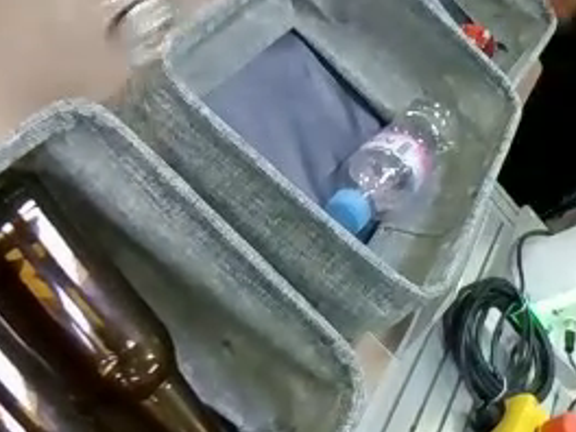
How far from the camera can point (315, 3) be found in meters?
0.673

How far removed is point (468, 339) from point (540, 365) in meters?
0.120

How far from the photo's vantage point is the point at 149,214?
1.334 feet

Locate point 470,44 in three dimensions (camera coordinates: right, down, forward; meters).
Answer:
(0.150, -0.147, 0.647)

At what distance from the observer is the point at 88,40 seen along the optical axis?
0.521m

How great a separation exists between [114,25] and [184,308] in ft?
0.740

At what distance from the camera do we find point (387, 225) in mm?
588

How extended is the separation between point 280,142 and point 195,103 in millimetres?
172

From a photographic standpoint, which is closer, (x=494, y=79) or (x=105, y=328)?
(x=105, y=328)

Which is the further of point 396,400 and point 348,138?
point 396,400

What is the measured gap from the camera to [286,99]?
0.621 meters

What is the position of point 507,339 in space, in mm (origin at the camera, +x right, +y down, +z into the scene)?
(250, 140, 874)

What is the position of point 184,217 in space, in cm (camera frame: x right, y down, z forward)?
(-5.3, 0.0, 40.4)

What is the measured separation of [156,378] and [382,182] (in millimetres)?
260

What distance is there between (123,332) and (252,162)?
0.117 metres

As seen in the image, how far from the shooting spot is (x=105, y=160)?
39.9 cm

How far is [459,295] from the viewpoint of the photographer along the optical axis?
2.924ft

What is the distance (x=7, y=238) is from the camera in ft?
1.210

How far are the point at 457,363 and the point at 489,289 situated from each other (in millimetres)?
108

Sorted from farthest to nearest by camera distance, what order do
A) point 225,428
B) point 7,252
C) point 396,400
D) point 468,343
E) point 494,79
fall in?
1. point 468,343
2. point 396,400
3. point 494,79
4. point 225,428
5. point 7,252

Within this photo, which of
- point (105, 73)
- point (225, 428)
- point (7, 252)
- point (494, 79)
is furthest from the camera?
point (494, 79)

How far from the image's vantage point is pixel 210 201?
1.490 feet

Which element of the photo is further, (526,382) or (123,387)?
(526,382)
